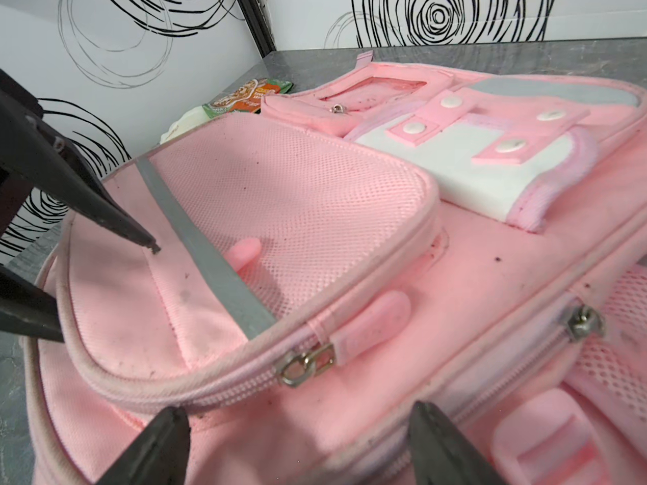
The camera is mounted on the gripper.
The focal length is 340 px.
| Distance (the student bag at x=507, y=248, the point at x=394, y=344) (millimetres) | 57 |
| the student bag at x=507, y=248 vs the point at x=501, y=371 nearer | point at x=501, y=371 |
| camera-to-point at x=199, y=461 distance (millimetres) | 96 |
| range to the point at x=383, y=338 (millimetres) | 111 |
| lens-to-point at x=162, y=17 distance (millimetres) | 641 |
